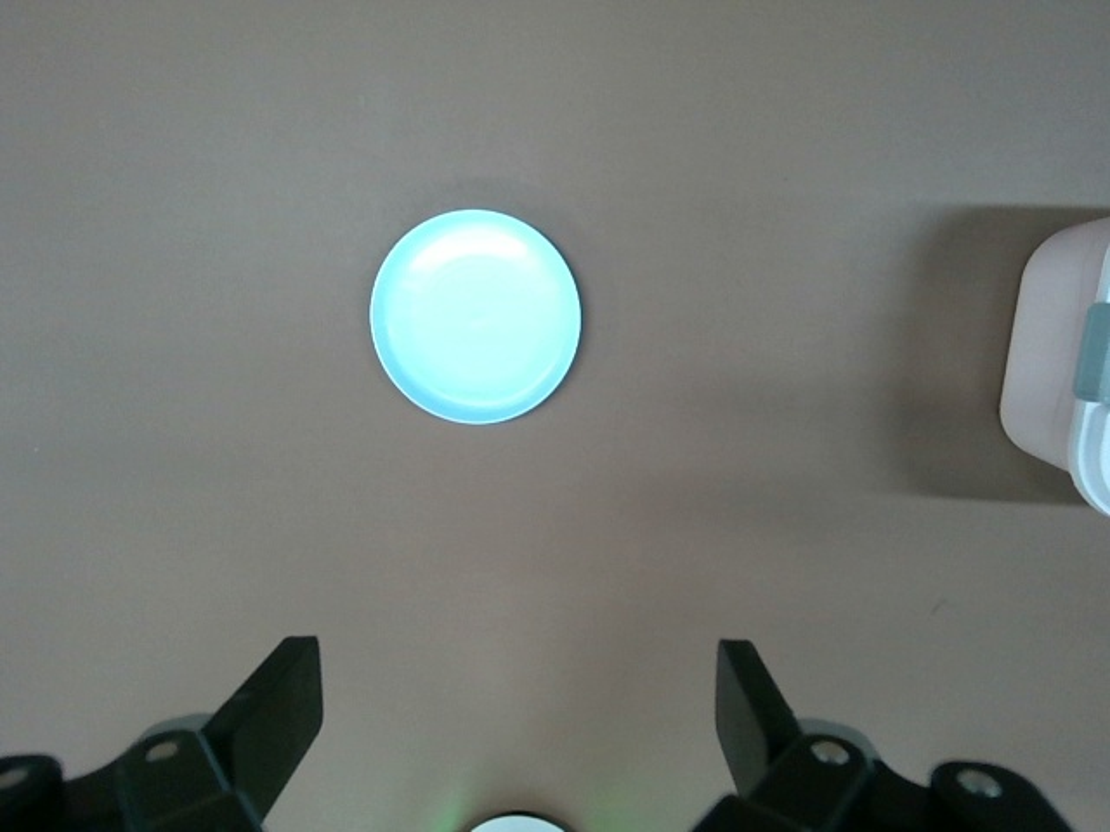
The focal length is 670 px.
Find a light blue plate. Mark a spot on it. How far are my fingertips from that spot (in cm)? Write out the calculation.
Where the fingertips would meet: pixel (518, 677), depth ≈ 16.4 cm
Light blue plate: pixel (476, 314), depth ≈ 59.8 cm
Forward = object depth - fingertip depth = 59.8 - 16.4 = 43.4 cm
Right of the fingertips ≈ -6.5 cm
Down from the fingertips ≈ -15.9 cm
Distance = sqrt(forward^2 + right^2 + down^2) = sqrt(43.4^2 + (-6.5)^2 + (-15.9)^2) = 46.7 cm
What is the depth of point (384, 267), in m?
0.582
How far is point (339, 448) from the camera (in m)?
0.635
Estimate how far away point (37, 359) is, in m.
0.635
